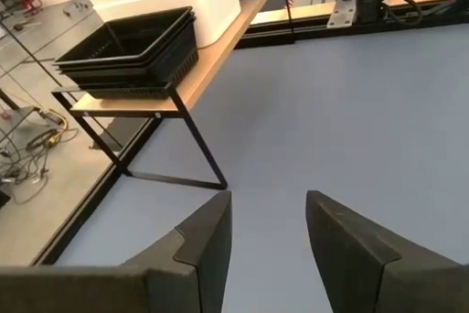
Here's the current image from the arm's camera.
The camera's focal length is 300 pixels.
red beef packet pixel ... can't see any red beef packet
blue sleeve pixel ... blue sleeve not visible
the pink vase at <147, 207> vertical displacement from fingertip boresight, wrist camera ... no pink vase visible
